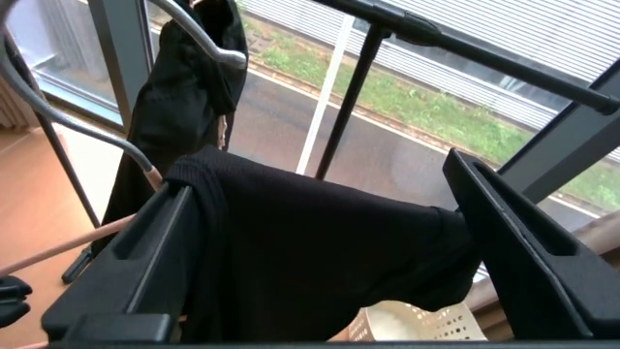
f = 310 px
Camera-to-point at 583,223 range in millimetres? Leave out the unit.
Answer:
882
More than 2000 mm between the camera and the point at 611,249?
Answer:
no
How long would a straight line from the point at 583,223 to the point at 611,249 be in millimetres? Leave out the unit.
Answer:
86
